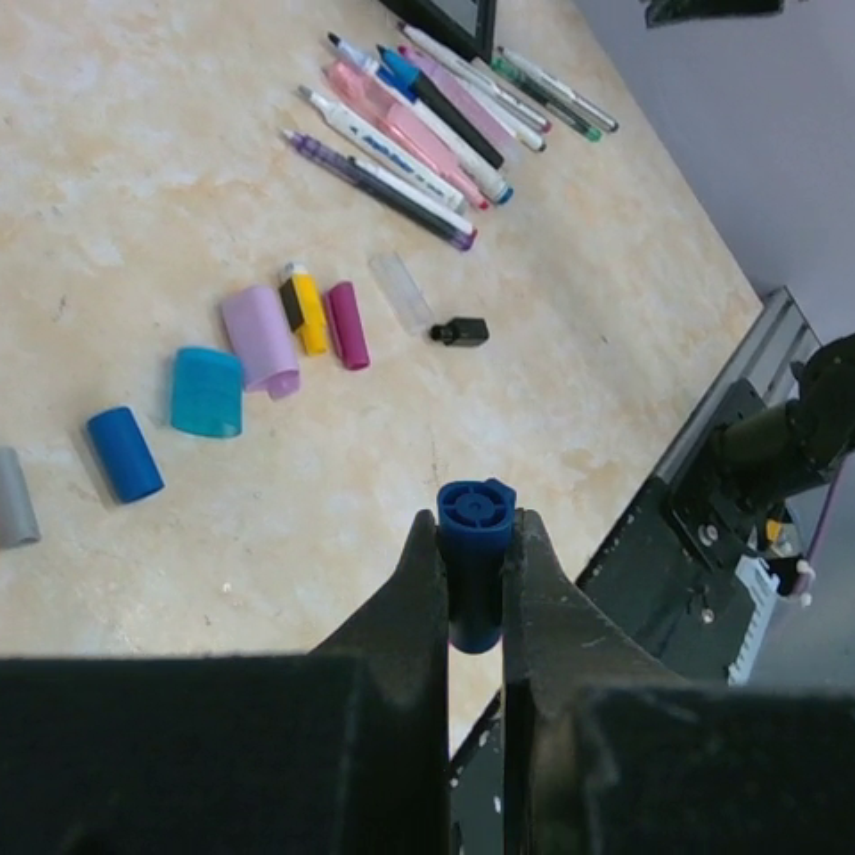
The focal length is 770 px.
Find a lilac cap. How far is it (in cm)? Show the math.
Location: (253, 319)
Opposite edges: (244, 291), (280, 397)
Span in the image = sqrt((280 - 244)^2 + (397 - 291)^2) = 112 px
Real span: about 4.5 cm
Distance from the camera = focal length * real span / span in the image = 770 * 4.5 / 112 = 30.9 cm
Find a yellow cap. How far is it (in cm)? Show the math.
Location: (301, 298)
Opposite edges: (288, 264), (318, 354)
Span in the image = sqrt((318 - 288)^2 + (354 - 264)^2) = 95 px
Real span: about 4.2 cm
Distance from the camera = focal length * real span / span in the image = 770 * 4.2 / 95 = 34.0 cm
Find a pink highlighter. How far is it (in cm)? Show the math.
Location: (358, 89)
Opposite edges: (328, 67), (469, 176)
Span in the image = sqrt((469 - 328)^2 + (176 - 67)^2) = 178 px
Real span: about 9.8 cm
Distance from the camera = focal length * real span / span in the image = 770 * 9.8 / 178 = 42.4 cm
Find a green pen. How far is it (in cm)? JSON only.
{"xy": [506, 70], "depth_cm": 55.6}
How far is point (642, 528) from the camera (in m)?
0.463
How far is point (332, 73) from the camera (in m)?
0.419
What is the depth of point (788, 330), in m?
0.751
